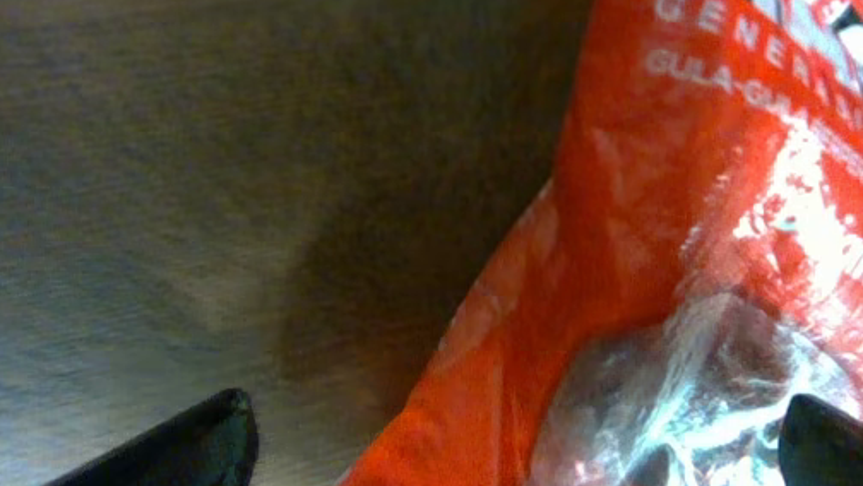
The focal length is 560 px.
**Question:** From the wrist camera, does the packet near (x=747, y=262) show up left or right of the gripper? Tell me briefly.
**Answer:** My answer: right.

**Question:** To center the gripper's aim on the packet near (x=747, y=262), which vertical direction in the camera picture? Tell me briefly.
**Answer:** Looks like up.

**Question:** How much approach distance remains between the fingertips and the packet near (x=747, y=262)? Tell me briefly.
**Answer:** Approx. 0.6 cm.

